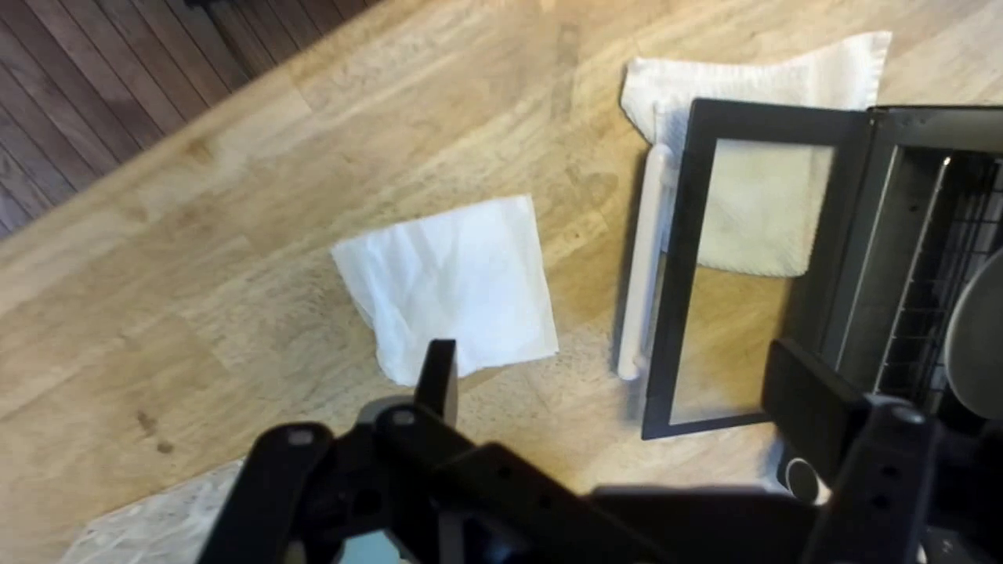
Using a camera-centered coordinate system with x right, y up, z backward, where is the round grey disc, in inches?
[14.3, -1.8, -17.6]

